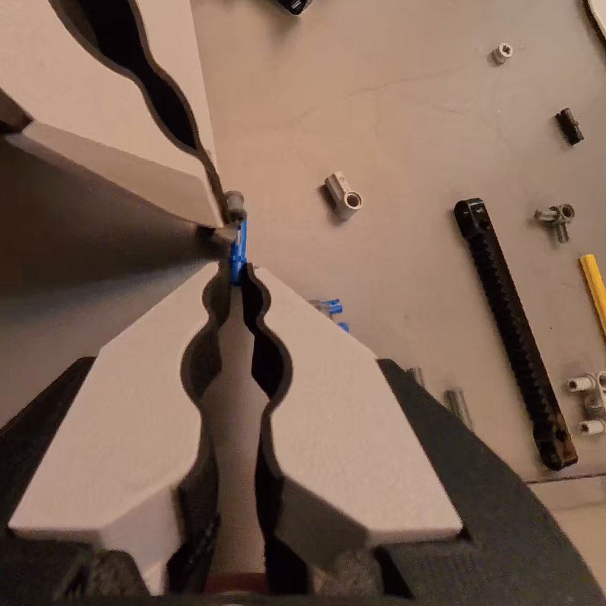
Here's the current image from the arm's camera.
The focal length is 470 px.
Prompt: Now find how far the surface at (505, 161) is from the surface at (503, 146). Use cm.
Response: 0.7 cm

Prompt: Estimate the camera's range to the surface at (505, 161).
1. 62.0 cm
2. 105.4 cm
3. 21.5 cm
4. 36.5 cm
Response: 3

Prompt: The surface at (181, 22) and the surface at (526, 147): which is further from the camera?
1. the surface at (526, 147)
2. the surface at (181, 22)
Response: 1

